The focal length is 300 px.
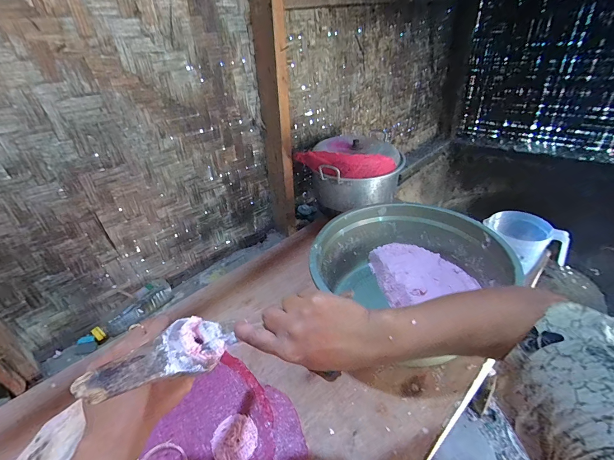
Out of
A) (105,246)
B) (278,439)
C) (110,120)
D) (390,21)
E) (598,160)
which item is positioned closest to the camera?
(278,439)

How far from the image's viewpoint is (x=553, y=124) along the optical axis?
1.56 meters

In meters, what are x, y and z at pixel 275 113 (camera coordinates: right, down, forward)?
(-0.097, -0.349, 0.916)

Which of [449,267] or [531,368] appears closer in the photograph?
[531,368]

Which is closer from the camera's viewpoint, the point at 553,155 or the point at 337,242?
the point at 337,242

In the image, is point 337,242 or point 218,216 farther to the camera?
point 218,216

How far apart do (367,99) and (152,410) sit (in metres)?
1.30

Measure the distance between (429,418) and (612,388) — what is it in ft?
1.22

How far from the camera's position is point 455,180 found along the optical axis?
1895 millimetres

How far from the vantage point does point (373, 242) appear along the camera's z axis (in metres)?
0.87

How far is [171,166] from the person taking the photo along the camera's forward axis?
0.85 metres

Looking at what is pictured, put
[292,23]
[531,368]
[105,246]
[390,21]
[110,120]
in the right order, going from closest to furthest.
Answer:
[531,368] → [110,120] → [105,246] → [292,23] → [390,21]

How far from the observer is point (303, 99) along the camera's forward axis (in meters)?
1.06

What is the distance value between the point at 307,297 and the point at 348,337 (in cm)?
5.4

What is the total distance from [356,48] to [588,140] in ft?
3.98

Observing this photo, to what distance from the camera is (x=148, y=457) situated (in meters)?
0.49

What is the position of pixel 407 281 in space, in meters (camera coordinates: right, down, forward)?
(0.243, 0.126, 0.735)

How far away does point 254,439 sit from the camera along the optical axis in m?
0.51

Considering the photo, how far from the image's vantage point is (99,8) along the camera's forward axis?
2.009 feet

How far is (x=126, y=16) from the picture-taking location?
2.120 ft

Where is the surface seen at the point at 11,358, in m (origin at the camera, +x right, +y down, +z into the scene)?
(-0.681, 0.296, 0.671)

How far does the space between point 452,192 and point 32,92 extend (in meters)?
2.04

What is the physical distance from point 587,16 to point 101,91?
1714 millimetres
